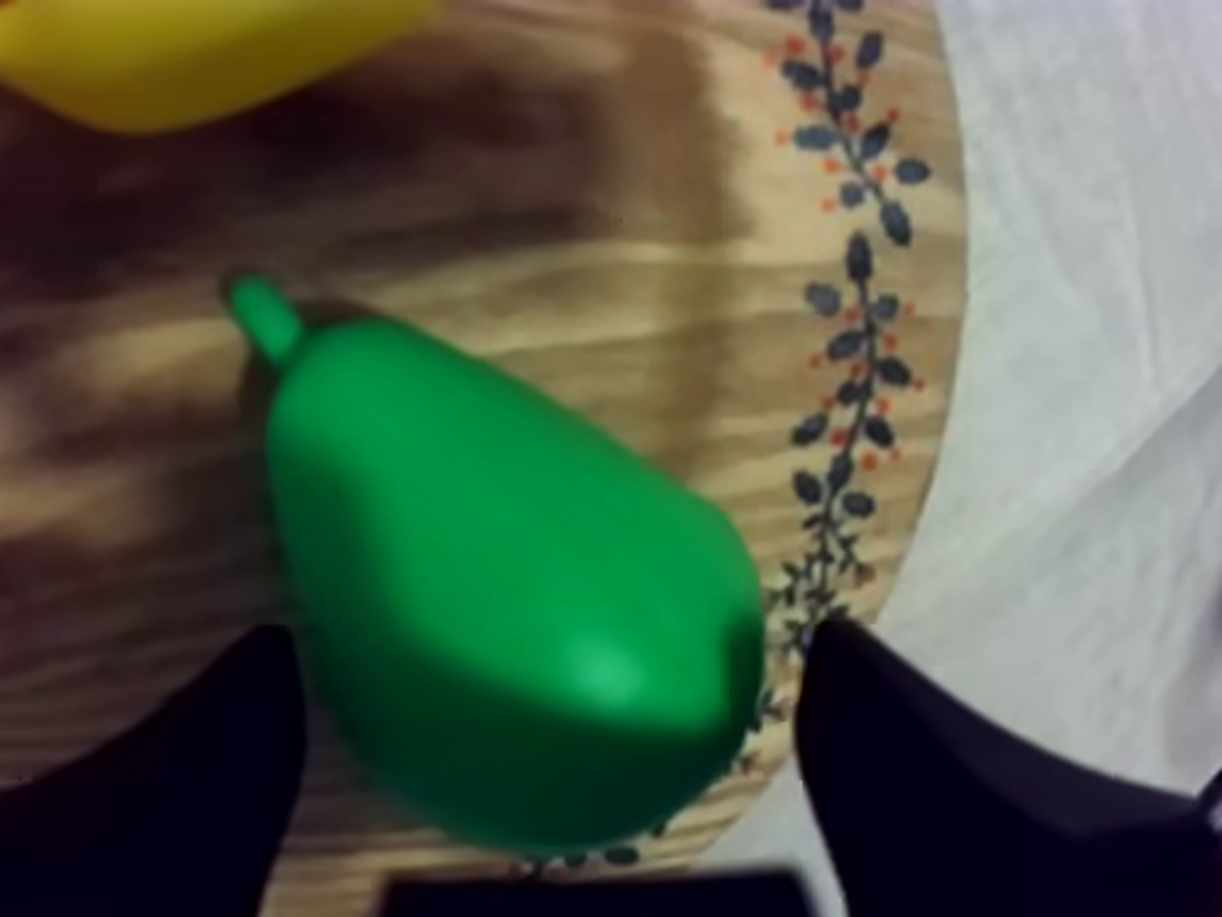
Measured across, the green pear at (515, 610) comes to 0.07 m.
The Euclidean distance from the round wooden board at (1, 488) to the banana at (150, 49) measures 0.08 m.
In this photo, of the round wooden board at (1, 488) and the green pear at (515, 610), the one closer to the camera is the green pear.
